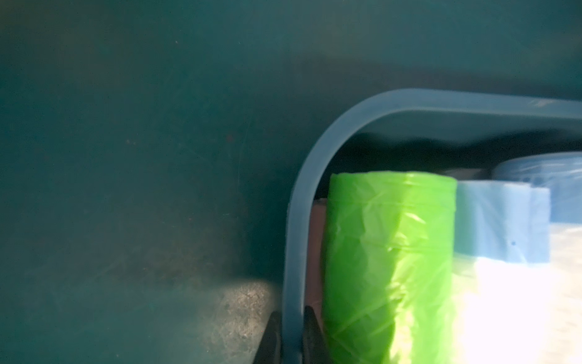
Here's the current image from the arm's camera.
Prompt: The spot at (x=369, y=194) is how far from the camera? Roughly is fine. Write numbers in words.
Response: eight centimetres

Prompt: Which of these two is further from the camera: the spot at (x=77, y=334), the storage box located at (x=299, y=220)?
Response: the spot at (x=77, y=334)

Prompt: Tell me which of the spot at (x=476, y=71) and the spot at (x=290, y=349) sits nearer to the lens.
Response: the spot at (x=290, y=349)

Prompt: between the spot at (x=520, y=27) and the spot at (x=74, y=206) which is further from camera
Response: the spot at (x=520, y=27)

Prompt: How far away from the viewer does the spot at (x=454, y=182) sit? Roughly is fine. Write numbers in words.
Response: nine centimetres

